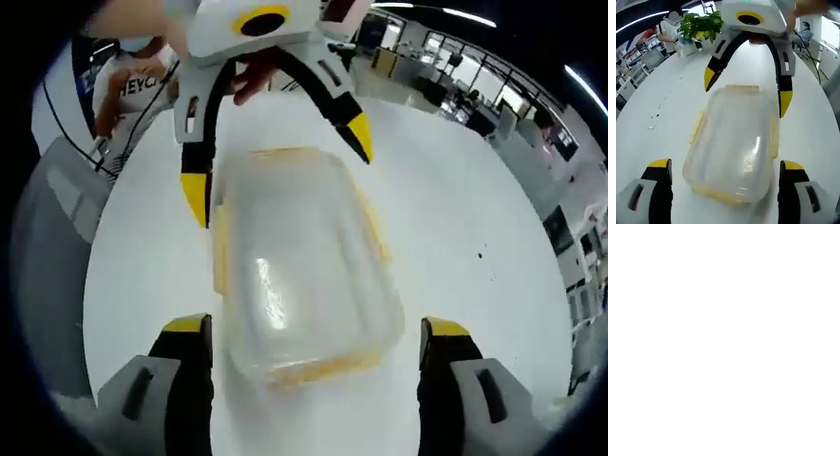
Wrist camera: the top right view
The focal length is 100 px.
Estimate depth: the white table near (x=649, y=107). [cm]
That's 32.9 cm.

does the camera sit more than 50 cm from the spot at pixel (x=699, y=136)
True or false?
false

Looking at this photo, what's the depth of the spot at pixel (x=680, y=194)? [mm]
It's 131 mm away.

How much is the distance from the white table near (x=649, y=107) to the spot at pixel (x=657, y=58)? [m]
Close to 2.025 m.

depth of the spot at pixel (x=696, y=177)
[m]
0.149 m from the camera.

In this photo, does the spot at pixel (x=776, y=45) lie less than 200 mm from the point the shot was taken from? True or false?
true

